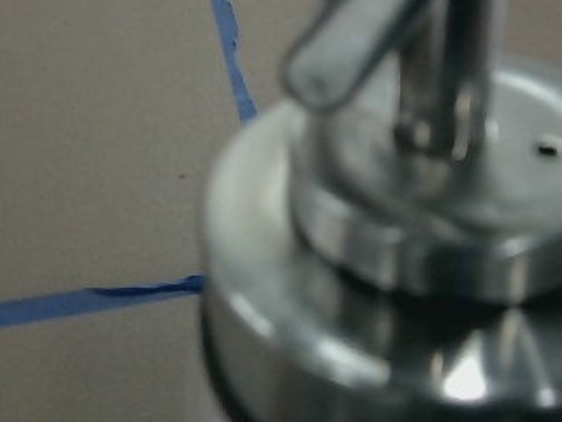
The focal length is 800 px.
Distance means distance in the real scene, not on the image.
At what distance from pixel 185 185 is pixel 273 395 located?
185 mm

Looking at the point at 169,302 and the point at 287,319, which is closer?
the point at 287,319

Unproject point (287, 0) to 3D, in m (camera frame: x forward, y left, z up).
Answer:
(0.406, -0.003, 0.109)

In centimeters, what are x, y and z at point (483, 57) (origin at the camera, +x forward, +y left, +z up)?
(13.5, -3.5, 2.7)

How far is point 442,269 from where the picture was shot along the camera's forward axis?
0.132 m

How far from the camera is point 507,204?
0.134 meters

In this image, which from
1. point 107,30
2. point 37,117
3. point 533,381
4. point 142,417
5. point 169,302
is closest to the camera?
point 533,381

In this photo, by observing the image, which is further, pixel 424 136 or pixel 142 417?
pixel 142 417

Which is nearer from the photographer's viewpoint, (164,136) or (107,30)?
(164,136)

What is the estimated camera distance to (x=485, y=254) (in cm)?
13.0

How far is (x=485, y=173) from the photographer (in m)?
0.139

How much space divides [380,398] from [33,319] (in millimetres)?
176

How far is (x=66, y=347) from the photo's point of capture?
26.9 cm

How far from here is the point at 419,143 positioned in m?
0.143

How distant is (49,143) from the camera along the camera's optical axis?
0.331 metres

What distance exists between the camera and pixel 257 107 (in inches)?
13.77

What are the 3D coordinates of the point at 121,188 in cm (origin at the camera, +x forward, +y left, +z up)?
(31.6, 6.2, 0.9)

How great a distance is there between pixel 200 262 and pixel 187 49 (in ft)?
0.415

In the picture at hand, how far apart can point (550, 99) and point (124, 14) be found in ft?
0.924

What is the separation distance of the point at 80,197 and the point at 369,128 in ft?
0.617

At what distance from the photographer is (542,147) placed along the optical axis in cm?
14.4

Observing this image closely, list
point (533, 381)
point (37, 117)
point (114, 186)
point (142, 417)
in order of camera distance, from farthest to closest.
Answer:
point (37, 117)
point (114, 186)
point (142, 417)
point (533, 381)

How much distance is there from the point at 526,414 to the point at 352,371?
0.093 feet
